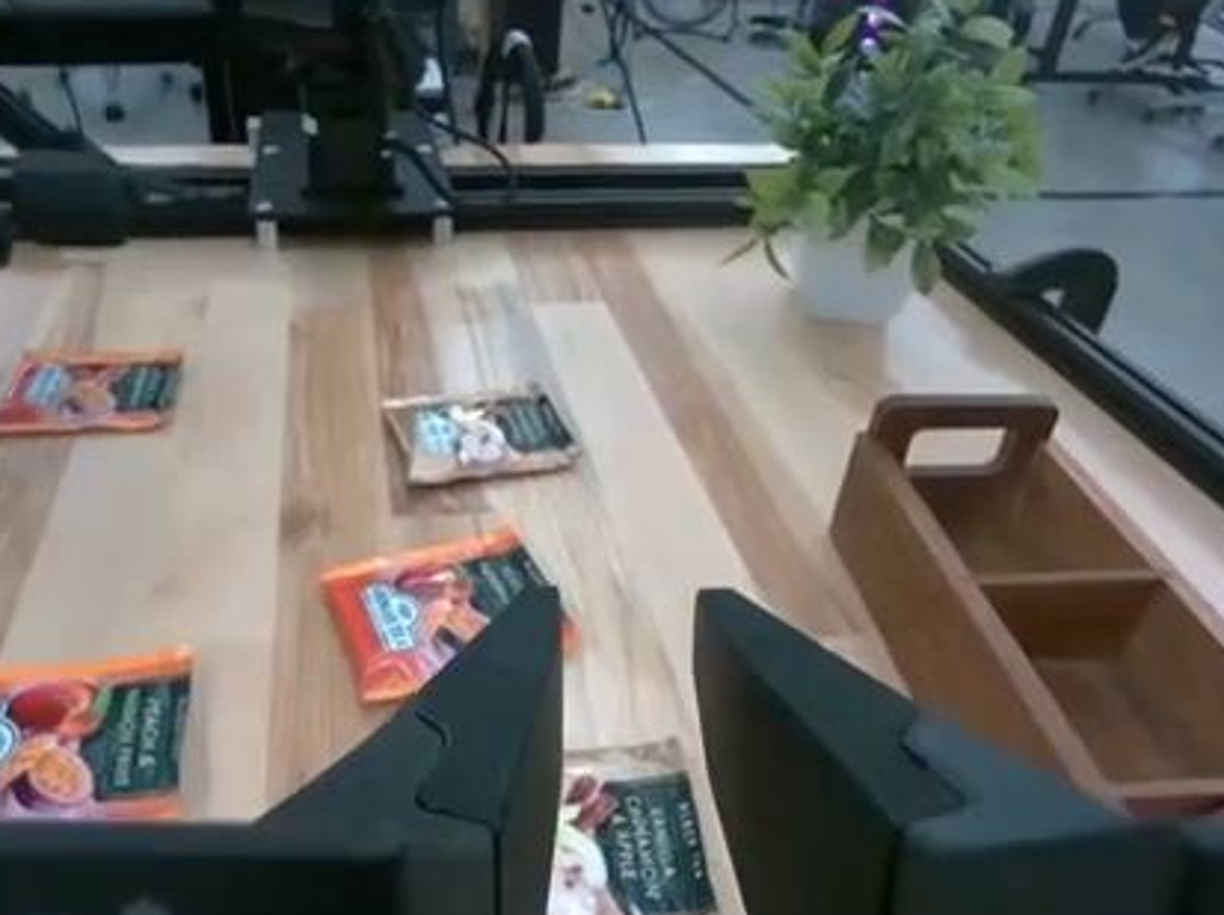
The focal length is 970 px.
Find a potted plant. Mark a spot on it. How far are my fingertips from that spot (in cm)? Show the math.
Where the fingertips would meet: pixel (630, 619), depth ≈ 10.9 cm
Potted plant: pixel (890, 131), depth ≈ 46.3 cm
Ahead = object depth − fingertip depth = 46.3 − 10.9 = 35.4 cm
Right of the fingertips ≈ 16.0 cm
Down from the fingertips ≈ -17.5 cm
Distance = √(ahead² + right² + down²) = √(35.4² + 16.0² + (-17.5)²) = 42.6 cm
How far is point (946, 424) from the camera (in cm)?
35.6
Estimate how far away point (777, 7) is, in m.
4.991
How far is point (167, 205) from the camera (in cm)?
58.7
